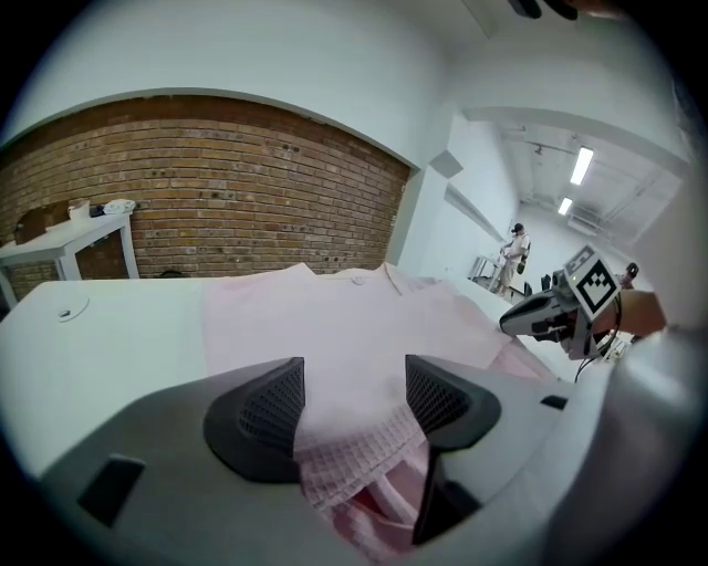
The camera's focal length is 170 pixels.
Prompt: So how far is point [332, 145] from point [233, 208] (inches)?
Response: 30.8

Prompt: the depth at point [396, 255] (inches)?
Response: 64.6

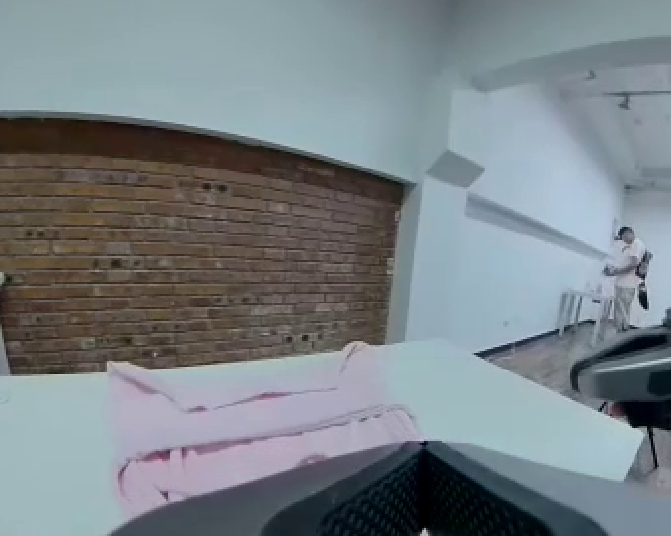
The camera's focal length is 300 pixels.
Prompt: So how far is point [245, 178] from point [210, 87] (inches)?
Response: 17.2

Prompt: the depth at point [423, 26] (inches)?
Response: 63.3

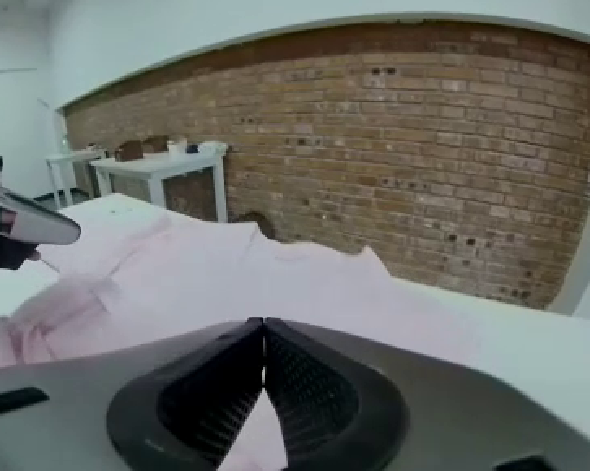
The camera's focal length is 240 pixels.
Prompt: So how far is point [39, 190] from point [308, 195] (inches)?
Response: 164.1

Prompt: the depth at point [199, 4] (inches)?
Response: 39.2

